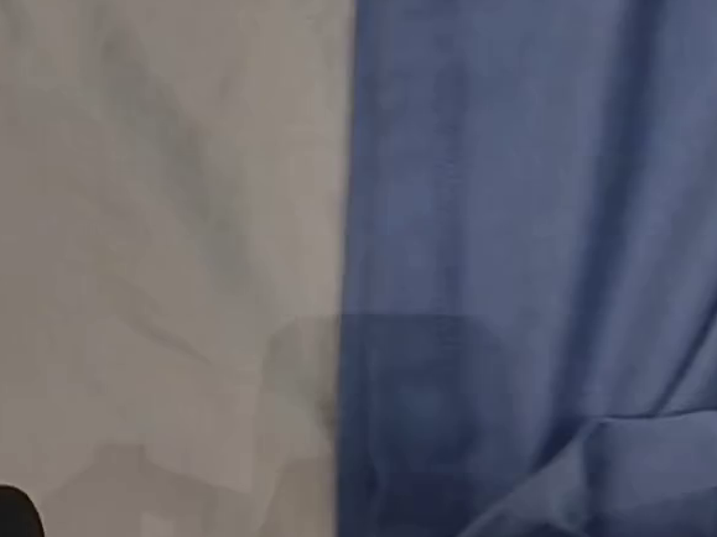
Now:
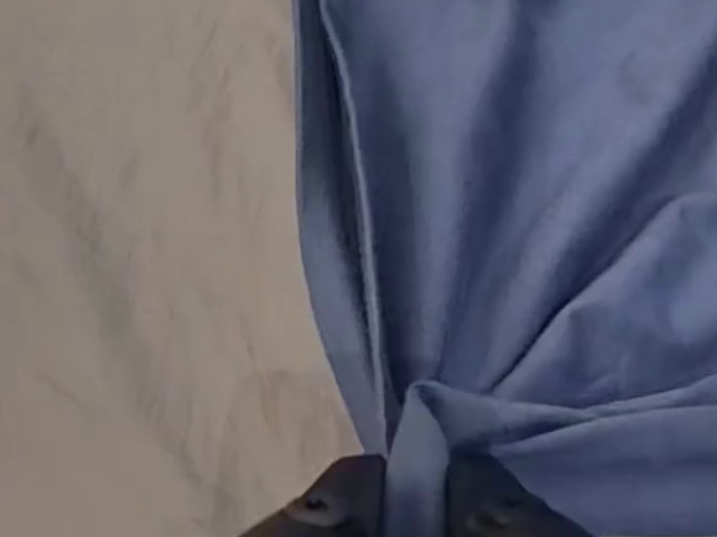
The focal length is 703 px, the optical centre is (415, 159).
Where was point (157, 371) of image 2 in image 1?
[281, 304]
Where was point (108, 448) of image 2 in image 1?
[225, 399]
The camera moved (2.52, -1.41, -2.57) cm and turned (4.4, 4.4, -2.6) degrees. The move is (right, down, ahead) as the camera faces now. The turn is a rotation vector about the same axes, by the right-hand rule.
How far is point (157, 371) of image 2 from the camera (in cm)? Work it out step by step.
In image 1: (281, 304)
Lens distortion: too large to triangulate
Depth by eye ≈ 17.5 cm
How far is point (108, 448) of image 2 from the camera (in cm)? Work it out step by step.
In image 1: (225, 399)
Lens distortion: too large to triangulate
Depth by eye ≈ 16.3 cm
